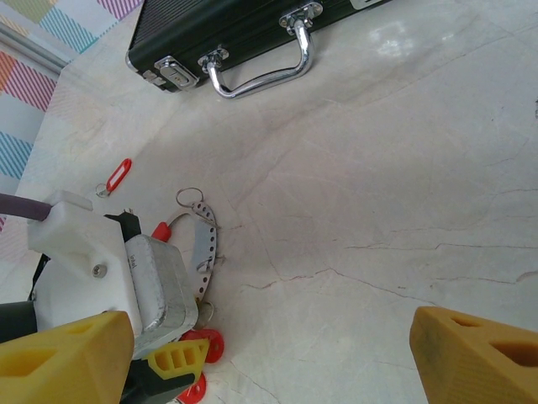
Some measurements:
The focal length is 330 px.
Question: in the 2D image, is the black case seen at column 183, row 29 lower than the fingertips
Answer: No.

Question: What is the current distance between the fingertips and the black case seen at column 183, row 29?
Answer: 0.279 metres.

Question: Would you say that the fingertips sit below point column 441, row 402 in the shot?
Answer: No.

